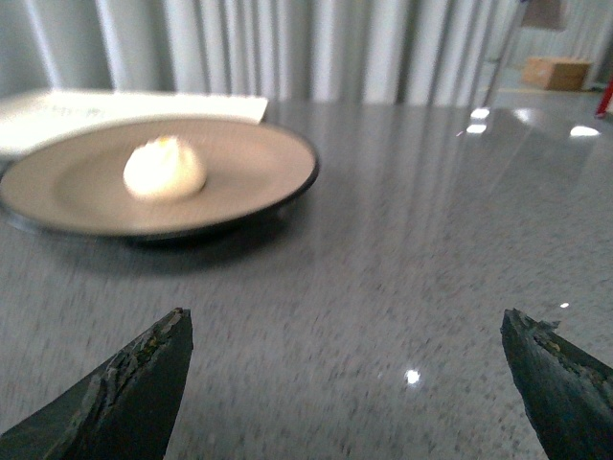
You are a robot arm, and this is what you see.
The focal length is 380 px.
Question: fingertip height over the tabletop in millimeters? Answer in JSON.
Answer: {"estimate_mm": 84}

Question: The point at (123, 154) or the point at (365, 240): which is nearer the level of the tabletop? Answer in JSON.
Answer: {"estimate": "point at (365, 240)"}

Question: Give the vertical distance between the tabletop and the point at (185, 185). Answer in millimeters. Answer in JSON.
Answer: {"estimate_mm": 35}

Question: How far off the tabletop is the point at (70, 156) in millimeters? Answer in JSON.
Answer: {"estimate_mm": 41}

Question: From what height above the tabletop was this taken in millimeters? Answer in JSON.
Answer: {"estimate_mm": 157}

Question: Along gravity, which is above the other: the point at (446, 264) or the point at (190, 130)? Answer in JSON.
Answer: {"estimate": "point at (190, 130)"}

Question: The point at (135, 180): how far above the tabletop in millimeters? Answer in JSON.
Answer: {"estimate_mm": 41}

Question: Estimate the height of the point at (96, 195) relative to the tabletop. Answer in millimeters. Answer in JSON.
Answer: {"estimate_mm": 22}

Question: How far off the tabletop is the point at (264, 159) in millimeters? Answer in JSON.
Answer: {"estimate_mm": 33}

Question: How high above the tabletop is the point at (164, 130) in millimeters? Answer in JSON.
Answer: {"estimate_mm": 43}

